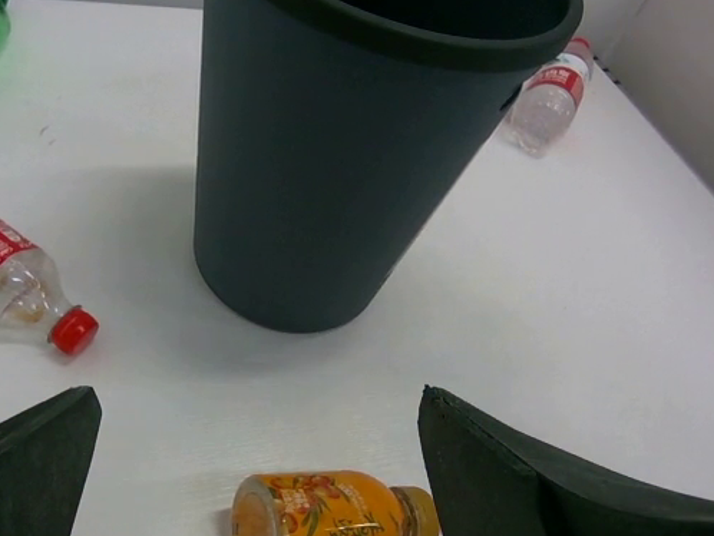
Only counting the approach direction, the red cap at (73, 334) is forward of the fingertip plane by 14.8 cm.
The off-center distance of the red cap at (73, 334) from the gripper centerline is 12.3 cm to the left.
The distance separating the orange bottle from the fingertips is 16.4 cm.
